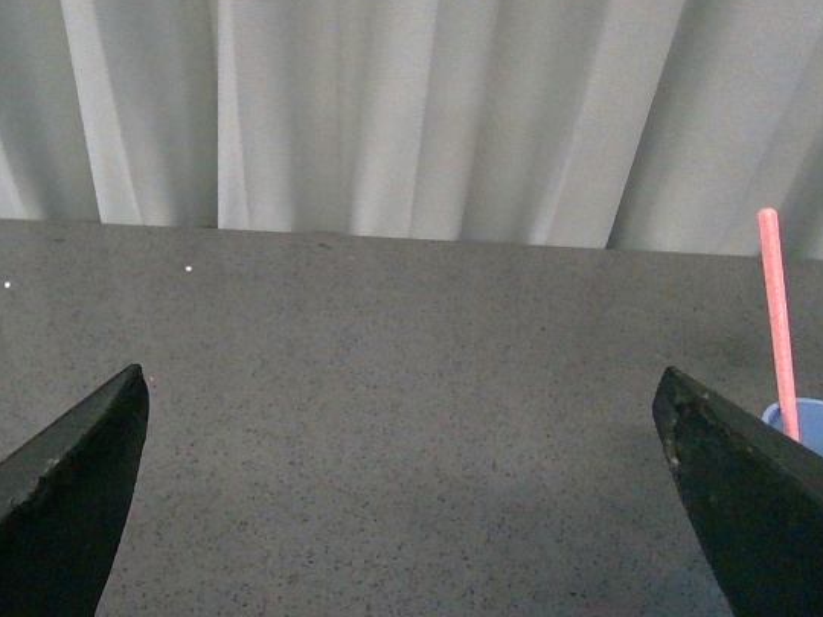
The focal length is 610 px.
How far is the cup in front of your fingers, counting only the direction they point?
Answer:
Approx. 17.4 cm
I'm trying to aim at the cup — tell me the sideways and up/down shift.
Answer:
Right 25.9 cm, down 17.4 cm
